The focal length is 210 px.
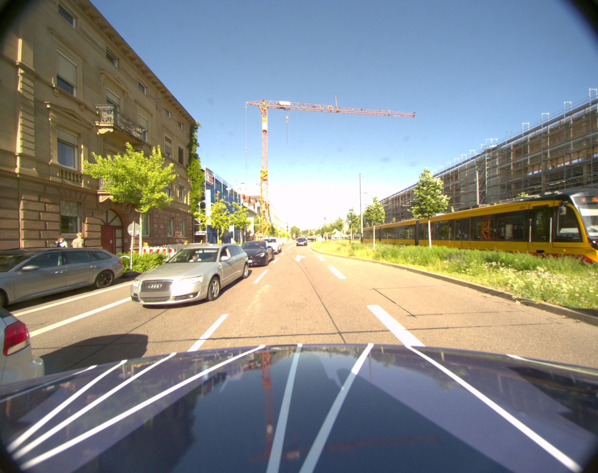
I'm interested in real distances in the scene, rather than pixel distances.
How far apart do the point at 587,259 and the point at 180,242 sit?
89.4 feet

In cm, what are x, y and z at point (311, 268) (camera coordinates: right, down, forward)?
(62, 155, 1122)

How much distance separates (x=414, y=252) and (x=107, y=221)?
63.6 feet

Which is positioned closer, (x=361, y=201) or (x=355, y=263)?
(x=355, y=263)

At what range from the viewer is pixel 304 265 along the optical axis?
12124 millimetres

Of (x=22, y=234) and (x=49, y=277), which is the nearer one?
(x=49, y=277)

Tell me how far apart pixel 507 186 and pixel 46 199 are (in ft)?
220

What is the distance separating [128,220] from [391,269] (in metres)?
17.6

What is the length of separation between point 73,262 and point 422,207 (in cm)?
1600

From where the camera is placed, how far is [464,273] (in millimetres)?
7611

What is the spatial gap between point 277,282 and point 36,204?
1184cm

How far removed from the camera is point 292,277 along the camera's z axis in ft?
28.8

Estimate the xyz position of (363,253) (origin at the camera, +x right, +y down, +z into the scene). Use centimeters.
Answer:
(454, 106, 1503)

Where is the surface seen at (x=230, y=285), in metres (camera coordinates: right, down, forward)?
(-2.23, 1.49, 6.74)

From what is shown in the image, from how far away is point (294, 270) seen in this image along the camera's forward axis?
10.6 meters

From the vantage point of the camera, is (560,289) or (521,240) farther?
(521,240)

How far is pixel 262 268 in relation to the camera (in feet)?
38.2

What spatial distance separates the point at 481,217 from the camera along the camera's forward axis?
13131 mm

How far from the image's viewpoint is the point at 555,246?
30.6ft

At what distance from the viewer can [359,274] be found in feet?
29.4

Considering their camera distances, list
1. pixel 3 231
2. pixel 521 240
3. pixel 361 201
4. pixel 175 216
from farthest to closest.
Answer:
1. pixel 361 201
2. pixel 175 216
3. pixel 521 240
4. pixel 3 231

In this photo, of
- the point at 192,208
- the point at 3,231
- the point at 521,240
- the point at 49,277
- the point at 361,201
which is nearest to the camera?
the point at 49,277

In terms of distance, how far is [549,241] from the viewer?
9.47 meters
